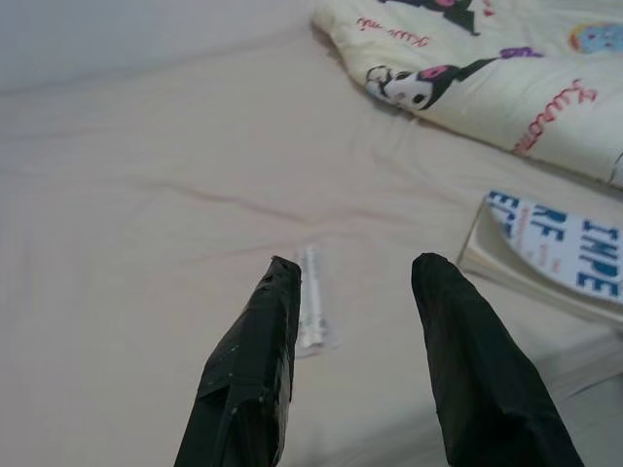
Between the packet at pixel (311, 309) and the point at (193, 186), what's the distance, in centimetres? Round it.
About 30 cm

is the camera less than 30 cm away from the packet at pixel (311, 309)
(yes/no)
No

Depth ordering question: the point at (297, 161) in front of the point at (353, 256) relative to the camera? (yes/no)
No

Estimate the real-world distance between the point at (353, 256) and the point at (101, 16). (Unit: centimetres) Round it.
About 74 cm

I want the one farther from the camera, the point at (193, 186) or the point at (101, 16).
The point at (101, 16)

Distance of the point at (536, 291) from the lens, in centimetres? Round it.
About 45 cm

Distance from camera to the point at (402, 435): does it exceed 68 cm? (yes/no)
No

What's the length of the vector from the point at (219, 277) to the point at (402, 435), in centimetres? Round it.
About 28 cm

